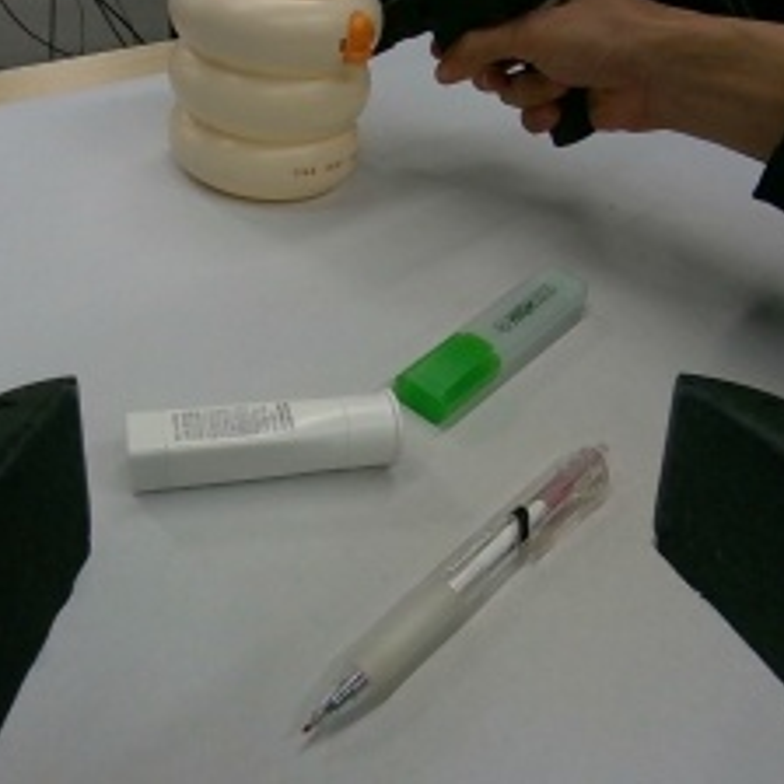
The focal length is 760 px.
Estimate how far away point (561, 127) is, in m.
0.394
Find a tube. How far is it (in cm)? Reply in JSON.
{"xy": [260, 439], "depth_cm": 24.0}
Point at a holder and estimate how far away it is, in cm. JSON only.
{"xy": [267, 71], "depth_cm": 35.0}
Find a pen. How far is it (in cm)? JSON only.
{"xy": [467, 582], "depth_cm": 23.2}
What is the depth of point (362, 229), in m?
0.385
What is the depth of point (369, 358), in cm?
30.9
